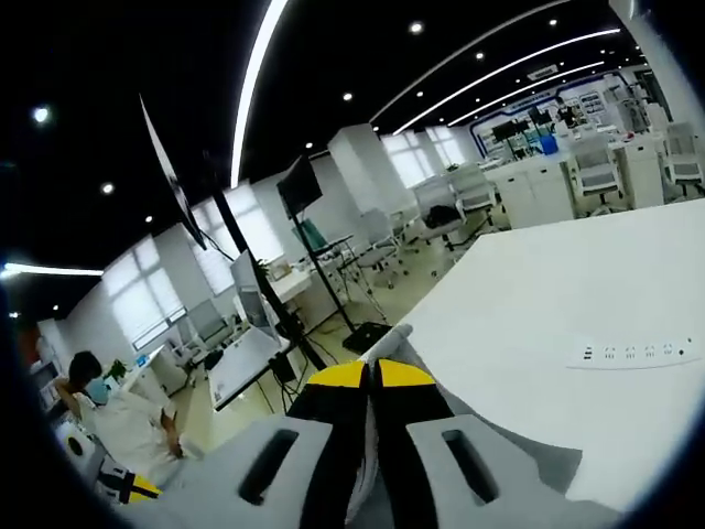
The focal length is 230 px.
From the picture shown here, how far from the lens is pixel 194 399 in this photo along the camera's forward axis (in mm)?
2132

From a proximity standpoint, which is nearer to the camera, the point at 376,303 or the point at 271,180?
the point at 376,303

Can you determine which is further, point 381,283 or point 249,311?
point 381,283

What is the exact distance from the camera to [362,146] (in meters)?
4.12

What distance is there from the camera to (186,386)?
2576mm

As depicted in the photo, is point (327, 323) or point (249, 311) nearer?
point (249, 311)

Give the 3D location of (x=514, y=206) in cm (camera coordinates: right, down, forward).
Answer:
(164.8, -54.8, 214.1)

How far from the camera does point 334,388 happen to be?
0.08 metres

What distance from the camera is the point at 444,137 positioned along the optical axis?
16.926 ft

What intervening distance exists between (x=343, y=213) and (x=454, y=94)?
366.3 centimetres

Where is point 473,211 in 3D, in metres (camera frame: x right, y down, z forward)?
(1.222, -0.514, 2.404)

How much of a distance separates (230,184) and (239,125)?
7.155ft

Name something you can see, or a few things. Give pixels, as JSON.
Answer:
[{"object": "seated person", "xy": [116, 424]}, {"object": "white power strip", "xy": [633, 354]}]

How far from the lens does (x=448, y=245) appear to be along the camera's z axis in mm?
2510

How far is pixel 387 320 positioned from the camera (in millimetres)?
2230

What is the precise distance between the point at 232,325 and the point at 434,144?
6.01 m

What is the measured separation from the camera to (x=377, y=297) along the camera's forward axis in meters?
2.89

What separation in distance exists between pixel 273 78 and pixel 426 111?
3697mm
